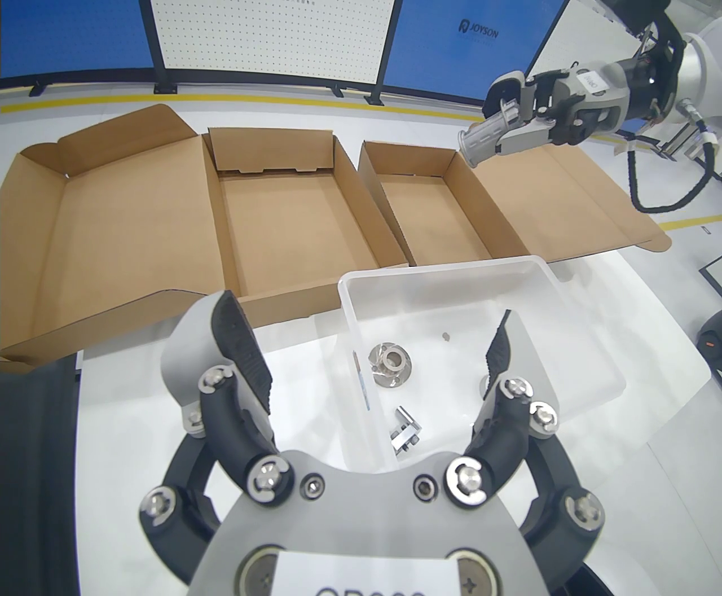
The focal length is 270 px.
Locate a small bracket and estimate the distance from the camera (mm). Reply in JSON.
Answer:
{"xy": [405, 434], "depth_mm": 287}

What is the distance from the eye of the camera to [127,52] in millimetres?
1232

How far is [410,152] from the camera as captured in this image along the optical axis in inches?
20.96

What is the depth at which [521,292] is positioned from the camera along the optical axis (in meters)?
0.41

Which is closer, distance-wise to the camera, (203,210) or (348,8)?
(203,210)

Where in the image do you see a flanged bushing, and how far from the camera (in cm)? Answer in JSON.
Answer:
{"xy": [389, 363], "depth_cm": 34.4}

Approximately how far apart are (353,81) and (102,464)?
2318mm

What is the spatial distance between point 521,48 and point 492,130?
8.220 ft

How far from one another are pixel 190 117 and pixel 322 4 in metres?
0.95

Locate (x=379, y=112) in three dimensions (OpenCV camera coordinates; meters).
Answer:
(0.149, -1.330, 1.881)

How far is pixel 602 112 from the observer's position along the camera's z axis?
0.747ft

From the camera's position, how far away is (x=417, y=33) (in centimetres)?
159.9

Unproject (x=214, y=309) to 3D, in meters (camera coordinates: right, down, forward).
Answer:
(-0.051, 0.003, 0.095)

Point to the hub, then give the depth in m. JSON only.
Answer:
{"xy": [490, 136], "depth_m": 0.278}

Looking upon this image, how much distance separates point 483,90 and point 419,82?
62.8 cm

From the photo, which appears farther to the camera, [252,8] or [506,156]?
[252,8]

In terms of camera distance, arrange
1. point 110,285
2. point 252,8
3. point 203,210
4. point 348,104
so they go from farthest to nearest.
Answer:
point 348,104
point 252,8
point 203,210
point 110,285

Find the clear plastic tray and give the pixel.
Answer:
(569, 305)

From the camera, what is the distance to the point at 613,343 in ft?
1.48

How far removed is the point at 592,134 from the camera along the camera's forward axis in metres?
0.25

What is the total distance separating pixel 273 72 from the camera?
1.61 m
